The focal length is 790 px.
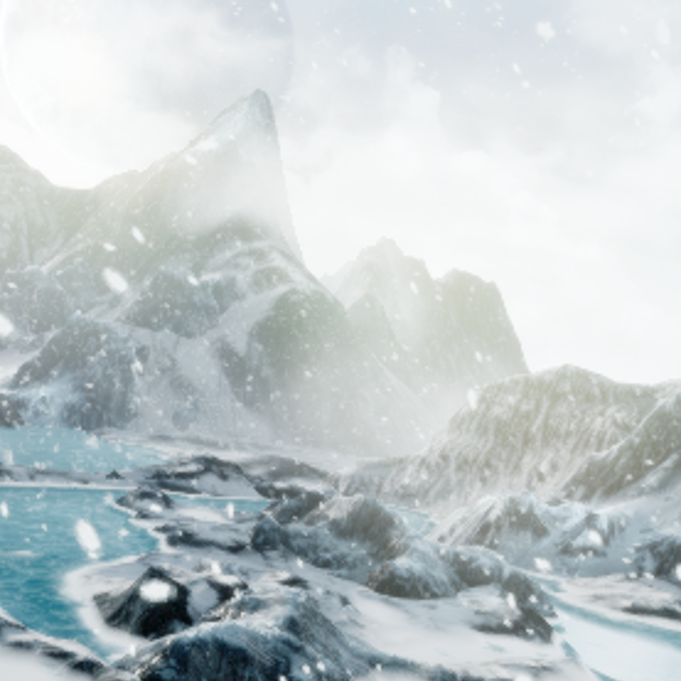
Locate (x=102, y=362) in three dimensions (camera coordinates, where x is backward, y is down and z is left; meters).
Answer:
(-42.93, 1.17, 13.28)

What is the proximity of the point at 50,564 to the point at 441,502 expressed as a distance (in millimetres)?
16721

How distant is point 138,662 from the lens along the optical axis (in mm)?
7305

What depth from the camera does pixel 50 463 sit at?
2557 centimetres

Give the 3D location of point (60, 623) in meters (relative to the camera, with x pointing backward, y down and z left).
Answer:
(-9.30, 3.11, 3.22)

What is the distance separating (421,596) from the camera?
12791 mm

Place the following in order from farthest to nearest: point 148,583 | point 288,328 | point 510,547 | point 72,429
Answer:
point 288,328, point 72,429, point 510,547, point 148,583

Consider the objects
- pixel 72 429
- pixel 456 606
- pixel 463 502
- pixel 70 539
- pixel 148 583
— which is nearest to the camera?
pixel 148 583

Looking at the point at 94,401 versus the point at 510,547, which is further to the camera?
the point at 94,401

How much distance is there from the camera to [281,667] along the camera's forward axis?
25.6 feet

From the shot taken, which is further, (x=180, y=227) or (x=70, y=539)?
(x=180, y=227)

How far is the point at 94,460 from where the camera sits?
1104 inches

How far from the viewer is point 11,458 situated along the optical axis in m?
25.0

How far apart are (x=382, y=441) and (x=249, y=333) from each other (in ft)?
34.7

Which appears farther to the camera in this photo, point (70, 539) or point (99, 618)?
point (70, 539)

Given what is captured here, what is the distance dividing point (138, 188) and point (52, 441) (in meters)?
41.4

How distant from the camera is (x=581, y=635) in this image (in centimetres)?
1401

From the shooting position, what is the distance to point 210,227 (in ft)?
221

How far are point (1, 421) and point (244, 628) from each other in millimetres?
28631

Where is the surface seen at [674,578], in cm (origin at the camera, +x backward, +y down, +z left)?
(-1803, 450, -645)

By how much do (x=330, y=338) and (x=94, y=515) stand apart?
1428 inches

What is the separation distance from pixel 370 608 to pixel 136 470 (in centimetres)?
1164

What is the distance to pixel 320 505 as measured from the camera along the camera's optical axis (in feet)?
51.3
